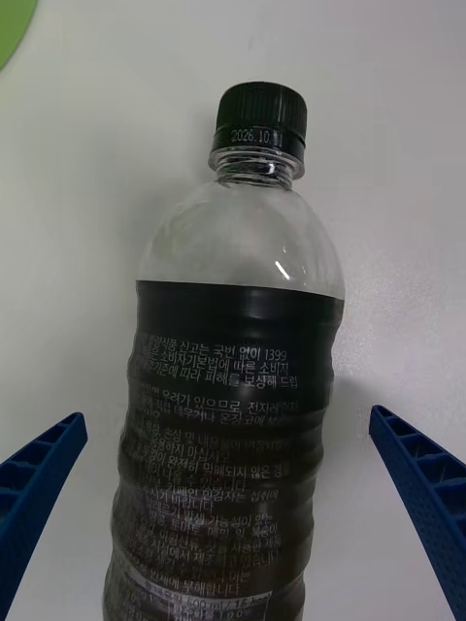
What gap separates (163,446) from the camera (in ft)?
0.349

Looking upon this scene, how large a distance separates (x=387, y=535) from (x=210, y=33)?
0.230m

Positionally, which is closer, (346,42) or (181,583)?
(181,583)

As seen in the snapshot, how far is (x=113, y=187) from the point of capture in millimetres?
170

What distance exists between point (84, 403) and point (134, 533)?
7.7 centimetres

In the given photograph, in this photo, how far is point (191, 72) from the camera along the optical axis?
0.165 meters

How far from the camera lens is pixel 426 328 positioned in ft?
0.521

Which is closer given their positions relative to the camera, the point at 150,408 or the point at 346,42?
the point at 150,408

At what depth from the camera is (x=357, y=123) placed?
0.517ft

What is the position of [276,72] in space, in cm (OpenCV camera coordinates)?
(1.9, -10.2, 16.1)

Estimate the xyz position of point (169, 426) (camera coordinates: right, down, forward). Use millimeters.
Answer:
(-17, 32, 105)

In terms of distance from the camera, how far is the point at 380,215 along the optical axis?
15.8 cm

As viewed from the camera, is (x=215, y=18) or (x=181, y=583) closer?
(x=181, y=583)

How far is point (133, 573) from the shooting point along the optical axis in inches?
4.34

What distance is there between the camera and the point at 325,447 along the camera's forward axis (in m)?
0.165

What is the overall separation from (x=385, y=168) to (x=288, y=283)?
84 millimetres

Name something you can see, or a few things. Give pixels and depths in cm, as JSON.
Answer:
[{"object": "bottle", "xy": [233, 388], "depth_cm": 10.0}]

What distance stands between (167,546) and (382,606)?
121 millimetres
